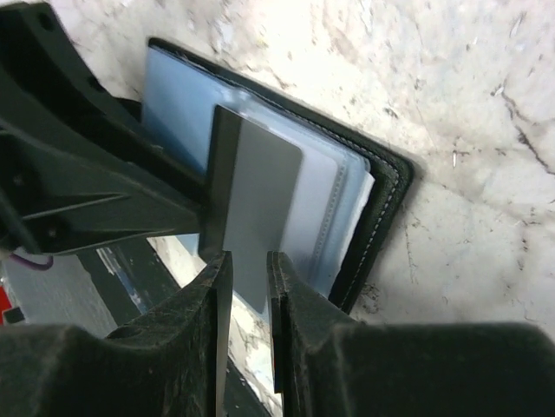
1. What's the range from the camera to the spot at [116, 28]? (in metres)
0.229m.
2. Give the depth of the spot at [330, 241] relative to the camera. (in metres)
0.143m.
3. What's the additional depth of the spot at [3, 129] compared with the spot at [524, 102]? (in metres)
0.048m.
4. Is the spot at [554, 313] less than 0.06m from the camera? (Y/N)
N.
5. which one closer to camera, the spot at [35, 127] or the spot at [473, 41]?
The spot at [473, 41].
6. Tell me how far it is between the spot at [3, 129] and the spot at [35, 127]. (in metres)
0.016m.
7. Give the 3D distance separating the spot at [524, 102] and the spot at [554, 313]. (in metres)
0.059m.
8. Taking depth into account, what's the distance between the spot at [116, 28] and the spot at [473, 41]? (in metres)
0.208m.
